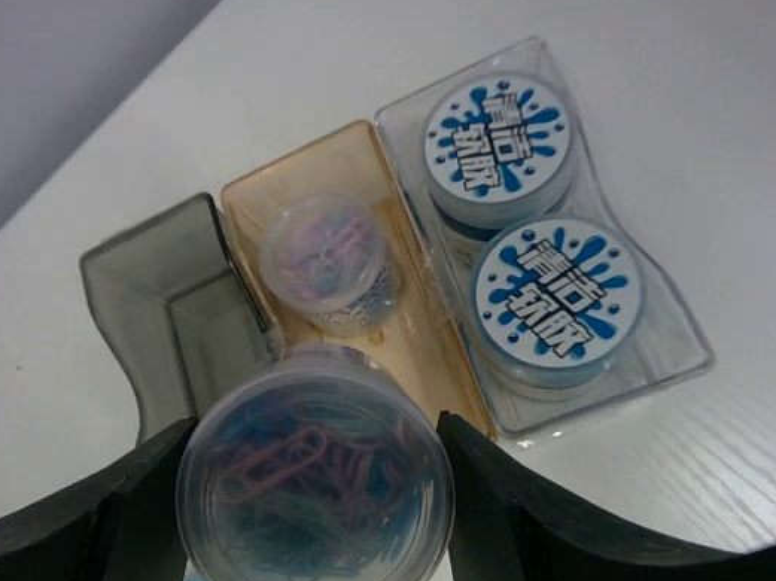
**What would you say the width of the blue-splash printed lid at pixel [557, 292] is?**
59 millimeters

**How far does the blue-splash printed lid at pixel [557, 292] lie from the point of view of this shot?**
215 millimeters

